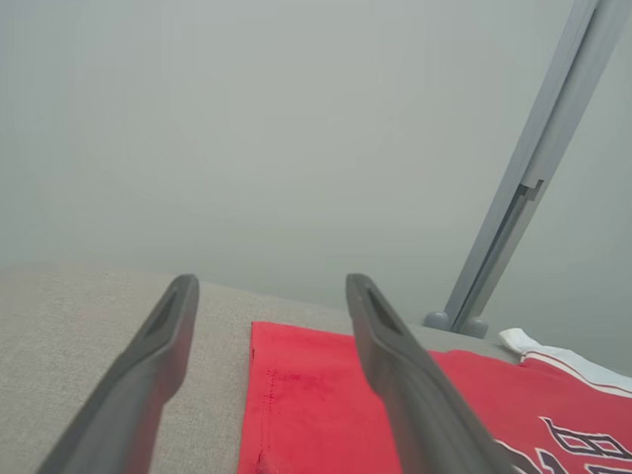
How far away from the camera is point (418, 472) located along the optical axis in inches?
2.66

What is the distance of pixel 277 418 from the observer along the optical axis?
243 millimetres

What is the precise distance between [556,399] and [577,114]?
42.3 centimetres

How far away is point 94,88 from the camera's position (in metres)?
0.481

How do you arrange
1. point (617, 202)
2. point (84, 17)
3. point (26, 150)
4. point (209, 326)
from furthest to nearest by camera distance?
point (617, 202)
point (26, 150)
point (84, 17)
point (209, 326)

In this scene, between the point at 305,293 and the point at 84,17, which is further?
the point at 305,293

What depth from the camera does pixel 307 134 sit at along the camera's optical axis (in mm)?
543

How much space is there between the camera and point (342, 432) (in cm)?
24.7

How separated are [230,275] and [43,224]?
313mm

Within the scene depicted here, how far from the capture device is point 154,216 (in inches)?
22.47

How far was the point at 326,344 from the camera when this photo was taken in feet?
1.084

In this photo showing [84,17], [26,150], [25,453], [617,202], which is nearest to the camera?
[25,453]

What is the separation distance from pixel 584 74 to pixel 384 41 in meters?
0.287

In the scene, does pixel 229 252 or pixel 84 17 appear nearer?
pixel 84 17

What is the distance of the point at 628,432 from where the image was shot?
31.2 cm

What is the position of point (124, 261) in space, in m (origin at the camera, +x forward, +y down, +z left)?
(0.597, 0.043, 0.320)

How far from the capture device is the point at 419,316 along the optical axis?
2.228ft

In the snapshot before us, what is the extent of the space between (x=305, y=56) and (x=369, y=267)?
34.0cm

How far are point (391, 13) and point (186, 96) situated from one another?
0.293 meters

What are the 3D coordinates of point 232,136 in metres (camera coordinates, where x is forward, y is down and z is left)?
(0.533, -0.146, 0.122)

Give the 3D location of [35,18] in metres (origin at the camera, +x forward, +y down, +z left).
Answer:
(0.433, -0.283, 0.361)

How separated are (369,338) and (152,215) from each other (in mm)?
557

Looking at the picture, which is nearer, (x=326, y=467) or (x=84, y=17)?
(x=326, y=467)
